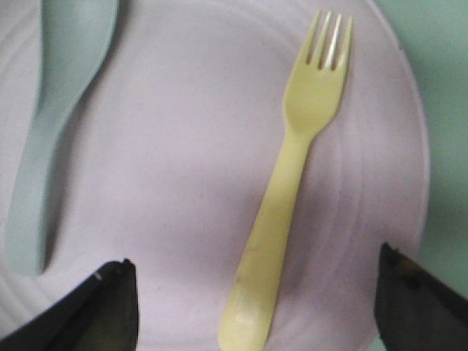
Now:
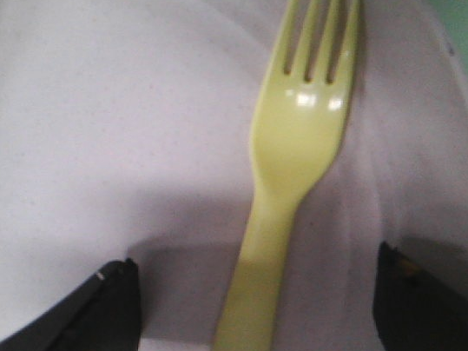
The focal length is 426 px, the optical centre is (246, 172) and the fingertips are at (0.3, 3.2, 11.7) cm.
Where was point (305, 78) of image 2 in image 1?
[318, 67]
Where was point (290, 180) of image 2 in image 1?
[307, 124]
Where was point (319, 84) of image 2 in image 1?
[327, 71]
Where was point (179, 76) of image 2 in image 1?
[242, 62]
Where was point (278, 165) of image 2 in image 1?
[300, 115]
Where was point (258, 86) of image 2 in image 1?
[289, 71]
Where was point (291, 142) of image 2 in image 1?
[309, 102]
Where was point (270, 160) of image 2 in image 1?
[295, 112]
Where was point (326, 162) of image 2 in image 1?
[329, 116]
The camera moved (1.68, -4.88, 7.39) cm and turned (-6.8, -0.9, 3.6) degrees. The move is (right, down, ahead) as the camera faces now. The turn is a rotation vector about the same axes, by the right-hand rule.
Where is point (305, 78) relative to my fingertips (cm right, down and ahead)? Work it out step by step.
In image 1: (318, 67)
Lens distortion: small
Corrected for the turn = (318, 67) rotated by (6.8, 0.9, -3.6) degrees = (319, 6)
Shift in y = 6 - 78 = -72 px
Pixels from centre = 6 - 172 = -166 px
Depth = (focal length × move down - pixels from centre × move ahead) / shift = (426 × (-4.88) - (-166) × 7.39) / (-72) = (-2078.88 - (-1226.74)) / (-72) = -852.14 / (-72) = 11.8 cm
Right of the camera = (x - centre x) × depth / focal length = (305 - 246) × 11.8 / 426 = 1.6 cm
Down from the camera = (y - centre y) × depth / focal length = (78 - 172) × 11.8 / 426 = -2.6 cm
Offset = (right, down, depth) - fingertips = (1.6, -2.6, 11.8) - (0.3, 3.2, 11.7) = (1.3, -5.8, 0.1) cm
Is that point where the fingertips would close? no
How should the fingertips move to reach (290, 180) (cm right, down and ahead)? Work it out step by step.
In image 1: (307, 124)
Lens distortion: small
Corrected for the turn = (307, 124) rotated by (6.8, 0.9, -3.6) degrees = (310, 68)
Shift in y = 68 - 180 = -112 px
Pixels from centre = 68 - 172 = -104 px
Depth = (focal length × move down - pixels from centre × move ahead) / shift = (426 × (-4.88) - (-104) × 7.39) / (-112) = (-2078.88 - (-768.56)) / (-112) = -1310.32 / (-112) = 11.7 cm
Right of the camera = (x - centre x) × depth / focal length = (290 - 246) × 11.7 / 426 = 1.2 cm
Down from the camera = (y - centre y) × depth / focal length = (180 - 172) × 11.7 / 426 = 0.2 cm
Offset = (right, down, depth) - fingertips = (1.2, 0.2, 11.7) - (0.3, 3.2, 11.7) = (0.9, -3.0, 0.0) cm
Is that point where the fingertips would close? no
